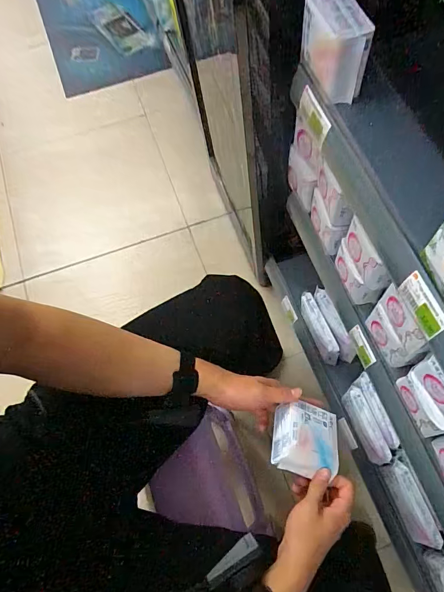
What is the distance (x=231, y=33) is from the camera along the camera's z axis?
30.66 inches

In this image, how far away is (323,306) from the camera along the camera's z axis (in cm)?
84.9

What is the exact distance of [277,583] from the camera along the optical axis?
33.1cm

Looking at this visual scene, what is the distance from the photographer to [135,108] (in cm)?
156.5

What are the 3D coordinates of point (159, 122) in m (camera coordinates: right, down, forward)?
(-0.212, -0.619, 1.522)

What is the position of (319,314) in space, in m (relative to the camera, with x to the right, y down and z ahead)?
(0.238, 0.053, 0.821)

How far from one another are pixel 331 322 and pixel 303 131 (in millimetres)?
405

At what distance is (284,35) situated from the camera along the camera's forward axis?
715 millimetres

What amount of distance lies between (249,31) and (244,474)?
940 mm

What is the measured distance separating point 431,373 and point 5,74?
6.520 feet

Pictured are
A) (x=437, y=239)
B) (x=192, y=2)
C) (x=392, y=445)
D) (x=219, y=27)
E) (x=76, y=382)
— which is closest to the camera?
(x=437, y=239)

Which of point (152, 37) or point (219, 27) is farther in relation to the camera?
point (152, 37)

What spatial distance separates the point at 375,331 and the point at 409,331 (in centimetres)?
10.2

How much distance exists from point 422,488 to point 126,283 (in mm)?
1045

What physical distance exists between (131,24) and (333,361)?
1623 millimetres

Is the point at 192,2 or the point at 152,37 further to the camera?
the point at 152,37

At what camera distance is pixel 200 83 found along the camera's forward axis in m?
1.183

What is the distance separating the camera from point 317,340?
822 millimetres

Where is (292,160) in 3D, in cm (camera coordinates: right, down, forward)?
(14.9, -25.5, 74.5)

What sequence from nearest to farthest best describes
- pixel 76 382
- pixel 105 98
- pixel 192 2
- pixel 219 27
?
pixel 76 382, pixel 219 27, pixel 192 2, pixel 105 98

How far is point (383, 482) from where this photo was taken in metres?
0.679

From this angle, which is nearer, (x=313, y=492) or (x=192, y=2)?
(x=313, y=492)

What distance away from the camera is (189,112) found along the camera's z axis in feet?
4.752
